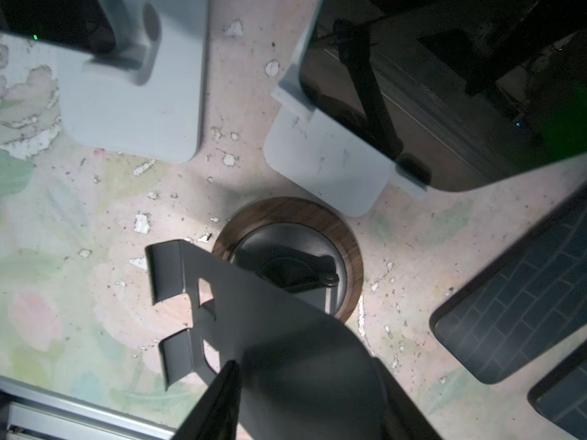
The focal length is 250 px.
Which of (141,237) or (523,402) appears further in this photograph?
(523,402)

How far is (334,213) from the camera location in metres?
0.14

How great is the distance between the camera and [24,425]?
190mm

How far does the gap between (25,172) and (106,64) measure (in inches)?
4.62

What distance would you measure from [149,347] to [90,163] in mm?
116

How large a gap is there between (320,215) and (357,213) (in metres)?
0.02

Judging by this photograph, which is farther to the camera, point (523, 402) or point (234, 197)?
point (523, 402)

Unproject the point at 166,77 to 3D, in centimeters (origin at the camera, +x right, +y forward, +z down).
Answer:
(-5.9, 12.2, -6.3)

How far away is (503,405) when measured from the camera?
18.2 cm

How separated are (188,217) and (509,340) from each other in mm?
219

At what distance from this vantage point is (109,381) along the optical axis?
0.18 metres

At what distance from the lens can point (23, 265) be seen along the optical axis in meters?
0.16

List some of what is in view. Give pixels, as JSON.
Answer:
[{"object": "grey stand", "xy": [209, 290]}]

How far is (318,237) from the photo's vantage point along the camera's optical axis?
0.429ft

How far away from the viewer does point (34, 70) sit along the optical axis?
5.11 inches

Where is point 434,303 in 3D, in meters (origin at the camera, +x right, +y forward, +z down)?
(0.093, 0.159, 0.052)

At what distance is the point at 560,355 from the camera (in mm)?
170

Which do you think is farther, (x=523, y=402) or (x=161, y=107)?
(x=523, y=402)
